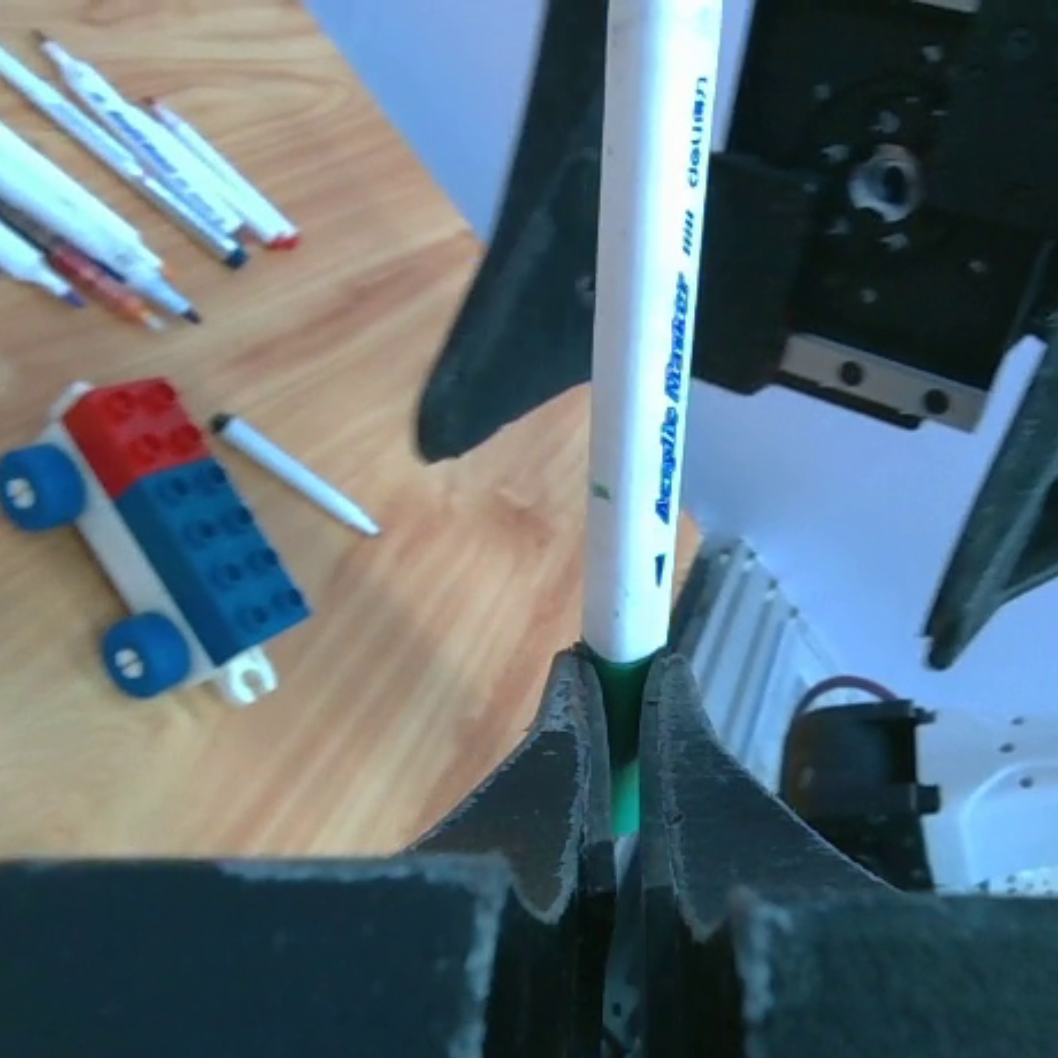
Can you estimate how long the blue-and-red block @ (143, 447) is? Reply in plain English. Taking its longest dimension, the blue-and-red block @ (143, 447) measures about 9.4 centimetres.
